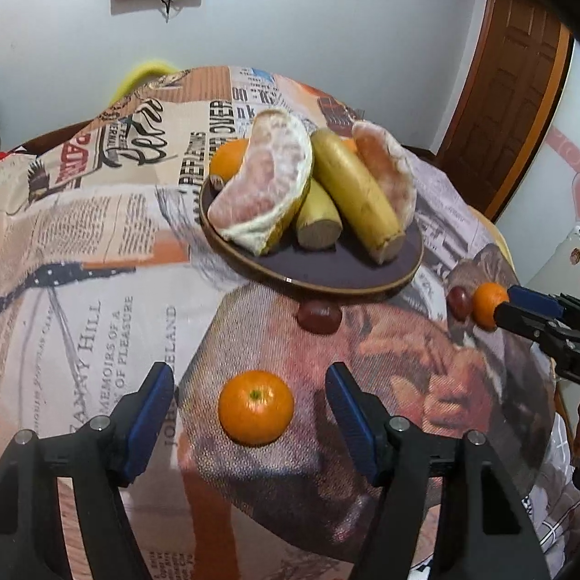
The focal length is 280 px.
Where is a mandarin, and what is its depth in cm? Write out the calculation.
Position in the image: (256, 408)
Endpoints: (217, 408), (294, 408)
Span in pixels = 294 − 217 = 77 px
Real span ≈ 3.3 cm
Depth = focal length × real span ÷ span in pixels = 280 × 3.3 ÷ 77 = 12.0 cm
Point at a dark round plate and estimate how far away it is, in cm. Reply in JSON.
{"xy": [346, 274], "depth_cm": 19.1}
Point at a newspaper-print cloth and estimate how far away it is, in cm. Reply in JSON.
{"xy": [66, 274], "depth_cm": 16.1}
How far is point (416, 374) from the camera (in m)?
0.14
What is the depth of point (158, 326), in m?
0.15
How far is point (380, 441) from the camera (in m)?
0.07
